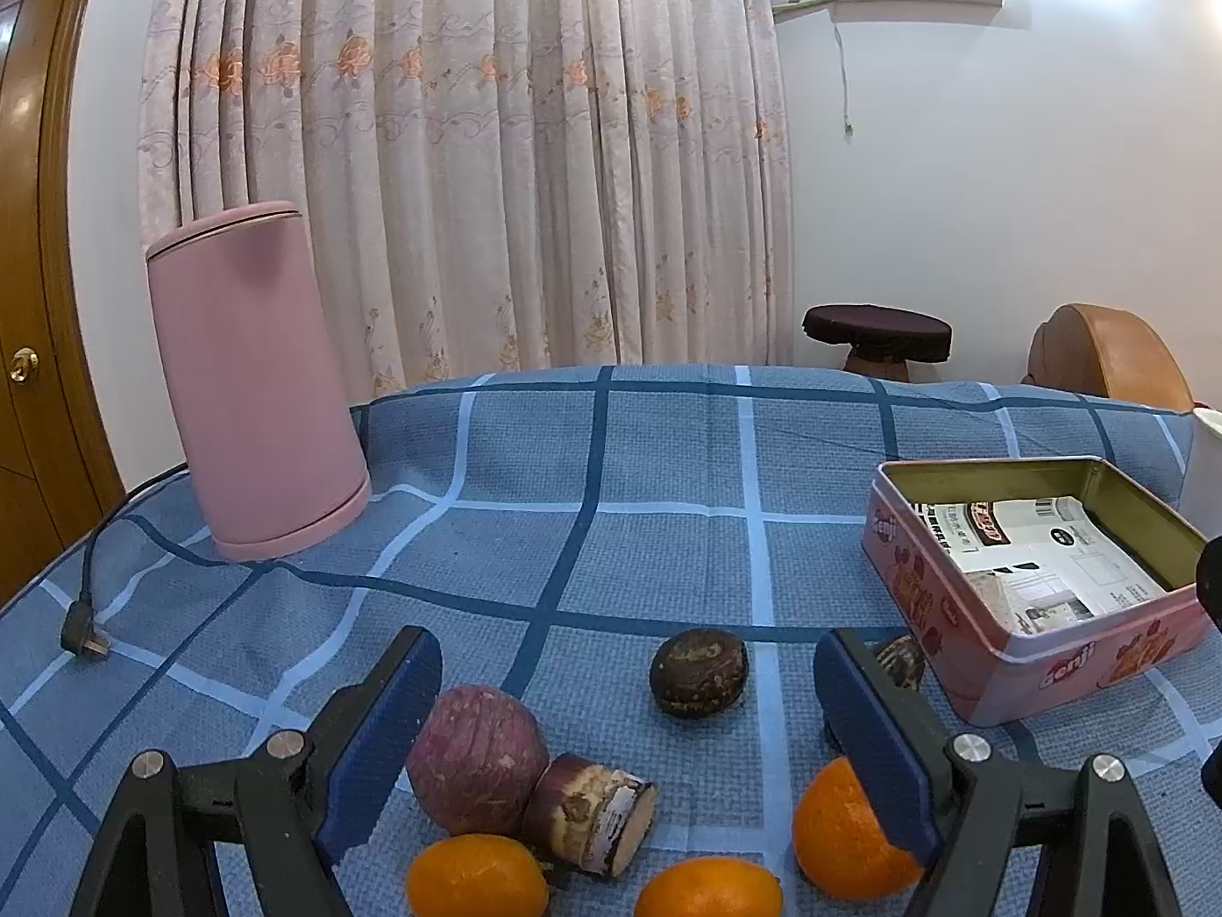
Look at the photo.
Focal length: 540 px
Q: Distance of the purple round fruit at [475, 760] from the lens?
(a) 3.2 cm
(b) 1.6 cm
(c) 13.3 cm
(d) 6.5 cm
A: c
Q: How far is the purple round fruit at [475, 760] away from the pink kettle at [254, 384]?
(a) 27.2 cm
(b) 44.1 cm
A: a
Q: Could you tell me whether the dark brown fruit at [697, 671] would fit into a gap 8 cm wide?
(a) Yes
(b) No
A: a
